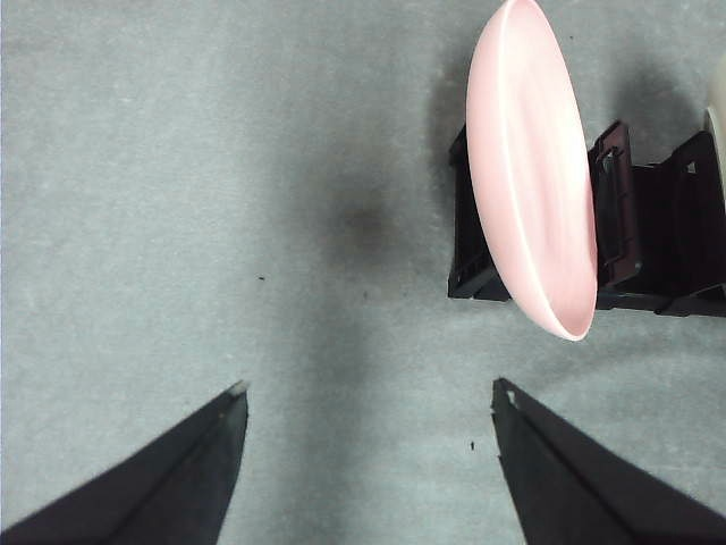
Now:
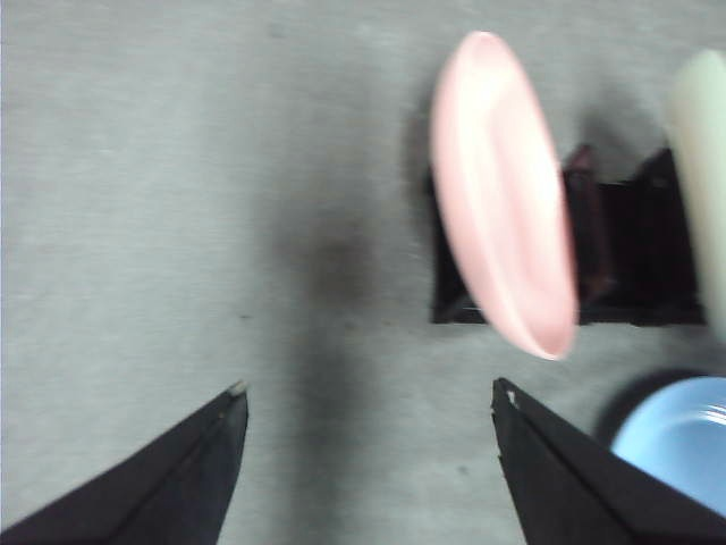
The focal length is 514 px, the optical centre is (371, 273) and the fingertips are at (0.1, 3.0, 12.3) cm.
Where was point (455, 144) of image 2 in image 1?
[490, 109]
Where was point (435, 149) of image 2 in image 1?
[468, 113]
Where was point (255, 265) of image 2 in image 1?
[274, 226]
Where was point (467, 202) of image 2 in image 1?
[500, 171]
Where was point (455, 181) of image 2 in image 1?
[488, 148]
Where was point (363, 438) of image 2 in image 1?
[374, 407]
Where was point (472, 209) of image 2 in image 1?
[504, 178]
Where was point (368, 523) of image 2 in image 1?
[375, 490]
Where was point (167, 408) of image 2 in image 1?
[182, 362]
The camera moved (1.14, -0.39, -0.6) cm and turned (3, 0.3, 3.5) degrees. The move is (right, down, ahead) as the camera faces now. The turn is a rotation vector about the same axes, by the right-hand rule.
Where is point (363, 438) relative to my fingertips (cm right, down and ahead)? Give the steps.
Same point in image 1: (374, 407)
Lens distortion: small
Without the rotation = (374, 407) rotated by (-3, -0.3, -3.5) degrees = (380, 436)
Disparity in x = 380 − 363 = 17 px
Pixels from centre = 380 − 371 = 9 px
Depth = (focal length × move right − pixels from centre × move ahead) ÷ disparity = (514 × 1.14 − 9 × (-0.6)) ÷ 17 = (585.96 − (-5.4)) ÷ 17 = 591.36 ÷ 17 = 34.8 cm
Right of the camera = (x − centre x) × depth ÷ focal length = (363 − 371) × 34.8 ÷ 514 = -0.5 cm
Down from the camera = (y − centre y) × depth ÷ focal length = (438 − 273) × 34.8 ÷ 514 = 11.2 cm
Offset = (right, down, depth) − fingertips = (-0.5, 11.2, 34.8) − (0.1, 3.0, 12.3) = (-0.6, 8.2, 22.5) cm
Would closing now pinch that exact spot? no
